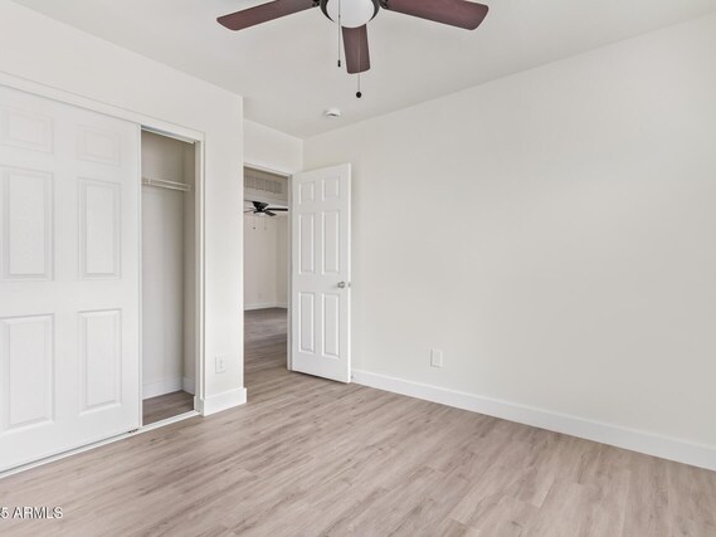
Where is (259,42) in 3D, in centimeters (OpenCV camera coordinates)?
(-62, -145, 243)

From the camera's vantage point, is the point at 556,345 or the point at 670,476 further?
the point at 556,345

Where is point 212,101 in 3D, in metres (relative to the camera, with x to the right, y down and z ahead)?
(-1.16, -1.33, 3.04)

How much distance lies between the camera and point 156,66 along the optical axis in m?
2.73

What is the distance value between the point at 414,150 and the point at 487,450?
8.09 feet

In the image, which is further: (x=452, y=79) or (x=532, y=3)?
(x=452, y=79)

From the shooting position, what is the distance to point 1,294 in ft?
7.10

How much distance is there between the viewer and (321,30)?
2292mm

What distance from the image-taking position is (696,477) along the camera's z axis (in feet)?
6.52

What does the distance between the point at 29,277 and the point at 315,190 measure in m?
2.37

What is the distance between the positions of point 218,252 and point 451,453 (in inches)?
89.8

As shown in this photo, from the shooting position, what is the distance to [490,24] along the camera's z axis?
85.7 inches

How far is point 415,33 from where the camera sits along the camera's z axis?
2.28 metres

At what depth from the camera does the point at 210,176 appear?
3.03m

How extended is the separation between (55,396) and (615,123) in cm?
390

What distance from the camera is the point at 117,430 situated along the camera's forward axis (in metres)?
2.60

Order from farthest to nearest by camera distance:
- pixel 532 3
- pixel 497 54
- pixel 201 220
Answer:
pixel 201 220, pixel 497 54, pixel 532 3

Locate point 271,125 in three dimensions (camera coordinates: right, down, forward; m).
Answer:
(-0.87, -1.45, 3.81)

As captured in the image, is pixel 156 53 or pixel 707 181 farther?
pixel 156 53

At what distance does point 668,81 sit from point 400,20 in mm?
1667

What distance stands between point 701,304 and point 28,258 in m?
3.92

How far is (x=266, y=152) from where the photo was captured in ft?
12.7

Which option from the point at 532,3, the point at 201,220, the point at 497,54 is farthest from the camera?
the point at 201,220
